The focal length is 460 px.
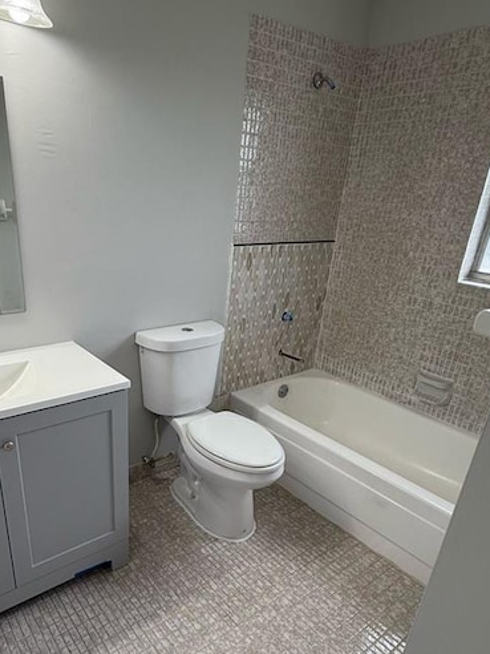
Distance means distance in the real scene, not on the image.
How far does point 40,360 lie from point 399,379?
1.91 m

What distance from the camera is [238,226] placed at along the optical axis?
236cm

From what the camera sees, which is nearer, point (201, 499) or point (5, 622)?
point (5, 622)

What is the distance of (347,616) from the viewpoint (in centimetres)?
165

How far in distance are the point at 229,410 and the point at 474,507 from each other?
6.16 feet

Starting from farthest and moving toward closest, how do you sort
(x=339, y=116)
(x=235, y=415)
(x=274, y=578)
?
(x=339, y=116) > (x=235, y=415) > (x=274, y=578)

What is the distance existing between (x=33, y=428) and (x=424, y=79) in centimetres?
234

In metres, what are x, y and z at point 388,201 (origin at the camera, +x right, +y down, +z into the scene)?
(0.72, -0.62, 2.63)

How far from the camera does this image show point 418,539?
73.4 inches

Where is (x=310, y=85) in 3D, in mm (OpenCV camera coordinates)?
(282, -1129, 2448)

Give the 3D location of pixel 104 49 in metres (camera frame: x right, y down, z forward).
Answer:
(-0.53, -0.98, 1.75)

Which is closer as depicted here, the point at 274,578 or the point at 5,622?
the point at 5,622

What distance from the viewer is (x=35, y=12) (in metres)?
1.45

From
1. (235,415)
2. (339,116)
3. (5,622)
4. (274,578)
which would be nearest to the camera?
(5,622)

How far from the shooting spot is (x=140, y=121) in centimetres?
191

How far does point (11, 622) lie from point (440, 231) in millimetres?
2511

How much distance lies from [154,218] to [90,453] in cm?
107

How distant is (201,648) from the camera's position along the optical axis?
1.43 meters

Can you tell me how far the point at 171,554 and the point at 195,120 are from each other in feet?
6.08

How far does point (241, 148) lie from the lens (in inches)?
89.5

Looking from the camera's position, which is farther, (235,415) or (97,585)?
(235,415)

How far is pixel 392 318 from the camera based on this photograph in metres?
2.67

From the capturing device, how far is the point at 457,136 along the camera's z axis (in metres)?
2.37
